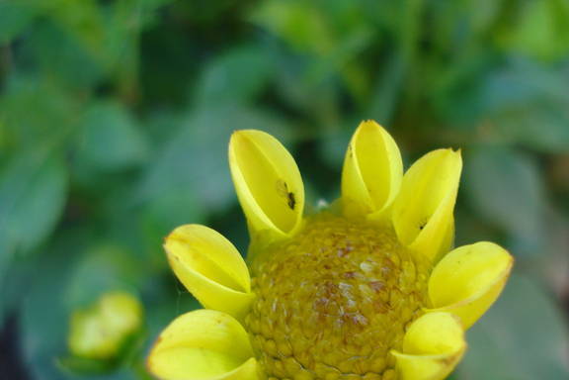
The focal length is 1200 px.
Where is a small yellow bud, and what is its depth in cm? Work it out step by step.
Pixel: (105, 326)
Edges: (70, 351), (138, 300)
Apparent size = sqrt((138 - 70)**2 + (351 - 300)**2) = 85 px
True size ~ 1.5 cm
Depth = focal length * true size / apparent size = 1200 * 1.5 / 85 = 21.2 cm
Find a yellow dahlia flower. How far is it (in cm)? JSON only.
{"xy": [329, 296], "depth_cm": 16.8}
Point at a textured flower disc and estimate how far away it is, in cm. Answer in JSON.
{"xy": [335, 305], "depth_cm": 16.8}
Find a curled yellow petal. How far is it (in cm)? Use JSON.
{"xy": [206, 357], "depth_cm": 16.2}
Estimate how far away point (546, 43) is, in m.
0.310
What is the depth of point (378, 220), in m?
0.177
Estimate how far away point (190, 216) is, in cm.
27.1
